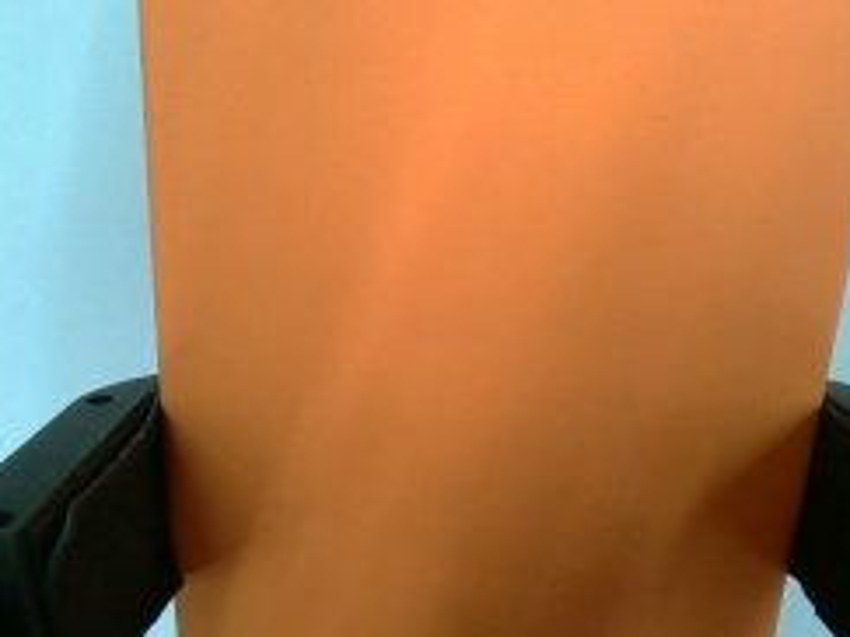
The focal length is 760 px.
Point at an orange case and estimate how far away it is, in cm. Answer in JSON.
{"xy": [505, 201], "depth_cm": 7.3}
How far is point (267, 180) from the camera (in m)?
0.073
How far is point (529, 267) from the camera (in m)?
0.075
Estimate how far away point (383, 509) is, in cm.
8.4
